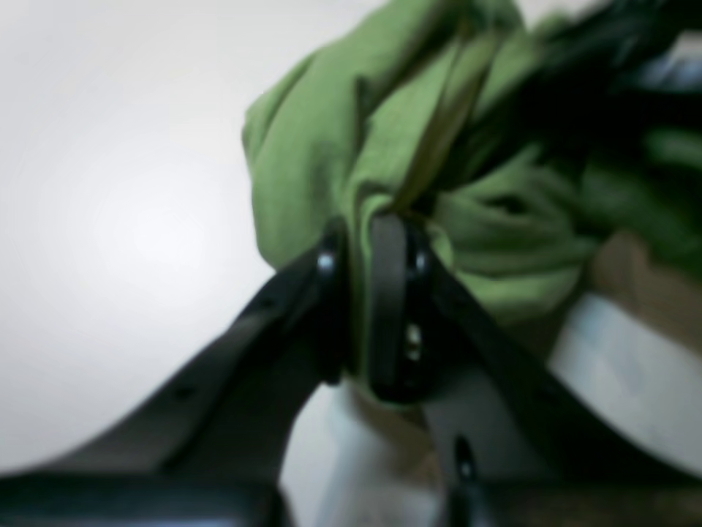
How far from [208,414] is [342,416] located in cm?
10.7

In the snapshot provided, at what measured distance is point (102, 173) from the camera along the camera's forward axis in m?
0.18

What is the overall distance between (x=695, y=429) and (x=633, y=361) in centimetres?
4.0

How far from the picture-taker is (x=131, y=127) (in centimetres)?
18.5

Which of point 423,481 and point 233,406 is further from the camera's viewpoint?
point 423,481

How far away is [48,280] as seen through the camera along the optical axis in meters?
0.16

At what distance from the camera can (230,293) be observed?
0.16 metres

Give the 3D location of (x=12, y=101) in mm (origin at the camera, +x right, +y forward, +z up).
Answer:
(-151, 181, 72)

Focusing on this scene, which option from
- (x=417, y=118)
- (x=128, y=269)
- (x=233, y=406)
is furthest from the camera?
(x=128, y=269)

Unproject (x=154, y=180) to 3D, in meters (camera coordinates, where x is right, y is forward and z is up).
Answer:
(-0.086, 0.177, 0.036)

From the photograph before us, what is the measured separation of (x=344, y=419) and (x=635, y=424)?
5.29 inches

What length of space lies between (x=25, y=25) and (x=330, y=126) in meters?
0.18

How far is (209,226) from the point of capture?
173 millimetres

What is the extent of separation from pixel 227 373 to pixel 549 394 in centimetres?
5.2

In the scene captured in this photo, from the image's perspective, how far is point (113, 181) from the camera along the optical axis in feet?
0.57

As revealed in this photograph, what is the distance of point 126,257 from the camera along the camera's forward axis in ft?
0.54

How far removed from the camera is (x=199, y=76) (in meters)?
0.20

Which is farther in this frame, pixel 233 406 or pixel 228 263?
pixel 228 263

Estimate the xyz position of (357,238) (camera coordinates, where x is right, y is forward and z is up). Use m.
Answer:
(0.002, 0.108, 0.007)

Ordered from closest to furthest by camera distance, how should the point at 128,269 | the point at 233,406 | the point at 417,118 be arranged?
the point at 233,406 < the point at 417,118 < the point at 128,269

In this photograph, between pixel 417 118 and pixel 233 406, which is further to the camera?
pixel 417 118

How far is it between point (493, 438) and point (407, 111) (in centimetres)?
9.6

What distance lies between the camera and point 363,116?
0.405 feet
